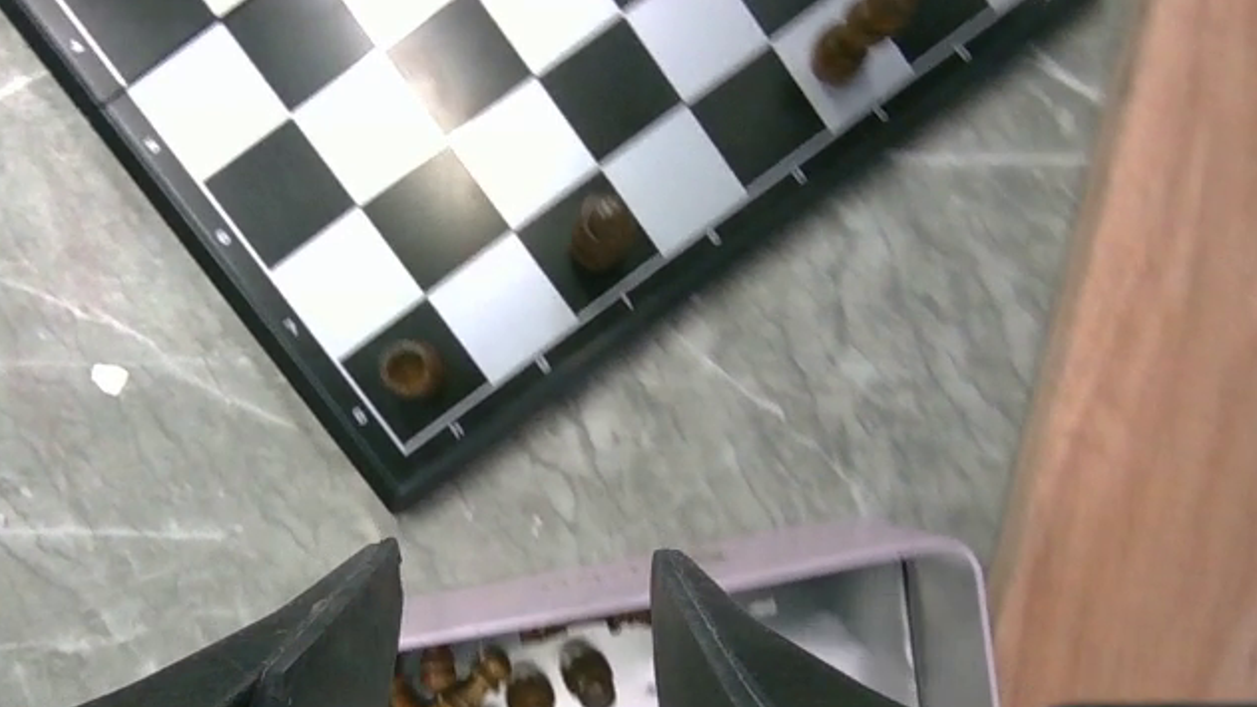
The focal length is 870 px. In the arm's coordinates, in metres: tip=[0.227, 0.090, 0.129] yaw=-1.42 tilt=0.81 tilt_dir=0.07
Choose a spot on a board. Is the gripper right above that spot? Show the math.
Board: at (367, 136)
Where the gripper would land: (507, 496)
Offset right in the picture ≈ -0.041 m
Offset up in the picture ≈ 0.105 m
Picture right, in the arm's axes = (cos(yaw), sin(yaw)) = (cos(-1.42), sin(-1.42)) = (0.150, -0.989)
Picture up, in the arm's axes = (-sin(yaw), cos(yaw)) = (0.989, 0.150)
Move = offset right * picture right + offset up * picture up = -0.041 * (0.150, -0.989) + 0.105 * (0.989, 0.150) = (0.098, 0.056) m
Goal = tip + move = (0.227, 0.090) + (0.098, 0.056) = (0.325, 0.146) m
Distance to move = sqrt(0.098^2 + 0.056^2) = 0.113 m
Lined up (within 0.02 m)? 0.113 >= 0.02, so no
